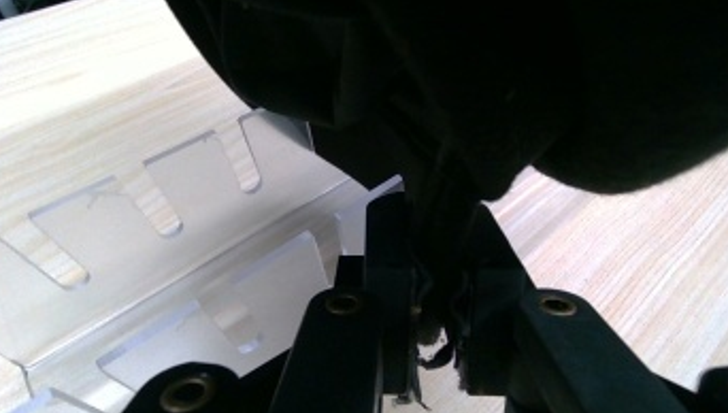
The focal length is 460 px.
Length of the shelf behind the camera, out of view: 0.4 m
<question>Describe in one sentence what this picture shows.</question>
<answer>A dark gripper holds a black, fabric-like item above a wood-grain surface, beside a clear plastic rack with slots cut into it.</answer>
<question>does the spot at pixel (30, 179) exceed 180 mm in distance from the camera</question>
<answer>Yes</answer>
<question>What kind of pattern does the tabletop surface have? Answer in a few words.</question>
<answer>Light wood grain</answer>
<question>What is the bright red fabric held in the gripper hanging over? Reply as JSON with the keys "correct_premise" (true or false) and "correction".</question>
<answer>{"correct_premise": false, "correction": "The fabric-like item at the gripper is black, not bright red."}</answer>
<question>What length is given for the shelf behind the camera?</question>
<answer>The shelf behind the camera is given as 0.4 m long.</answer>
<question>Find the depth of the rack located at (147, 233). (Unit: mm) Digits only.</question>
<answer>186</answer>
<question>400 mm: is the spot at pixel (79, 377) farther than that from the camera?</question>
<answer>No</answer>
<question>Guess how far the point located at (573, 60) is from the lens. (Unit: mm) Digits only.</question>
<answer>55</answer>
